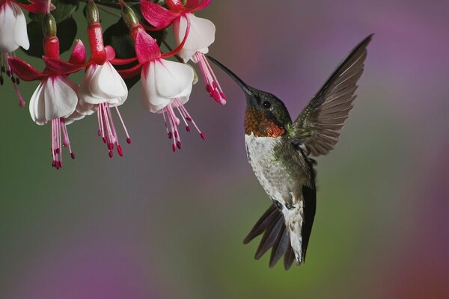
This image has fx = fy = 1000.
which nearer the hummingbird vs the hanging blossom at column 54, row 90:
hanging blossom
the hanging blossom at column 54, row 90 to the hummingbird at column 293, row 155 straight line (centimetres):
12.2
the hummingbird longest dimension (centimetres):
9.4
